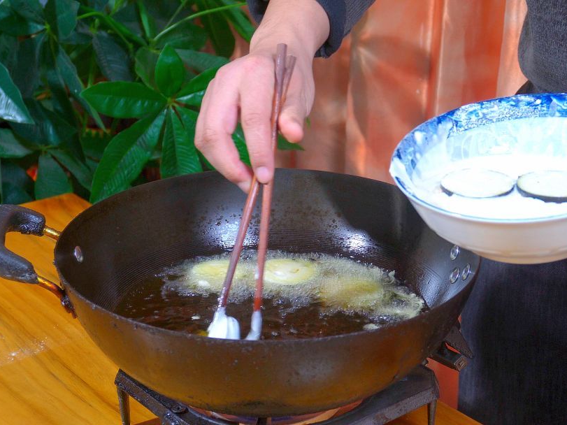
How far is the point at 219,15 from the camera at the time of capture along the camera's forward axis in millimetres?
1904

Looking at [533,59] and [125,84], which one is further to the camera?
[125,84]

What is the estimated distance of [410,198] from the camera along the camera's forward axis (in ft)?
2.09

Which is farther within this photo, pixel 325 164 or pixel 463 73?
pixel 325 164

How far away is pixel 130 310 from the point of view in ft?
2.93

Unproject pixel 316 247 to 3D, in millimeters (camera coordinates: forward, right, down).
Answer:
(1060, 50, 54)

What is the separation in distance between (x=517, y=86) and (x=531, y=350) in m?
0.49

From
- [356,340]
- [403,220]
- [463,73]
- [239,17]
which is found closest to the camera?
[356,340]

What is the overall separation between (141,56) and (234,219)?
0.82 metres

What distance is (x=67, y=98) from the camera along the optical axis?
6.07 ft

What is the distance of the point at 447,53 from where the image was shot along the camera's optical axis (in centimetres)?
140

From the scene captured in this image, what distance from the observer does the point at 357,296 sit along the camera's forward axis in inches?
36.3

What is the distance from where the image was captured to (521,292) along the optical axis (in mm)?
1158

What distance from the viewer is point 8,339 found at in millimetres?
1046

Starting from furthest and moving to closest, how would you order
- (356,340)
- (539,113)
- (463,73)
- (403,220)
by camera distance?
(463,73)
(403,220)
(539,113)
(356,340)

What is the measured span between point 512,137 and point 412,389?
0.31 m

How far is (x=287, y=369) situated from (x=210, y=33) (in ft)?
4.88

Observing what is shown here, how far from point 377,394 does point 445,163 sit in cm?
27

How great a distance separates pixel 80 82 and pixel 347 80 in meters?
0.65

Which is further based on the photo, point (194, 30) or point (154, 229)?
point (194, 30)

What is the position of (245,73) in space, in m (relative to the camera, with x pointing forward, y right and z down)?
(0.83, -0.05, -0.17)

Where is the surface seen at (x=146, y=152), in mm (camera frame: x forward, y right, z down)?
(1550, -309, -135)

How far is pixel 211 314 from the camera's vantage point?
34.4 inches
